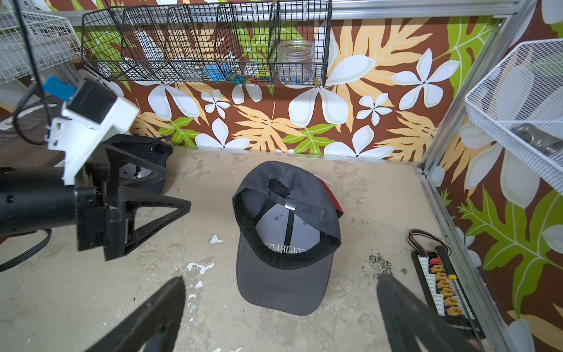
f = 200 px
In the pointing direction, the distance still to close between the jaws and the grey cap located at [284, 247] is 0.238m.
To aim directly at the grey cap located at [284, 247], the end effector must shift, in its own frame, down.
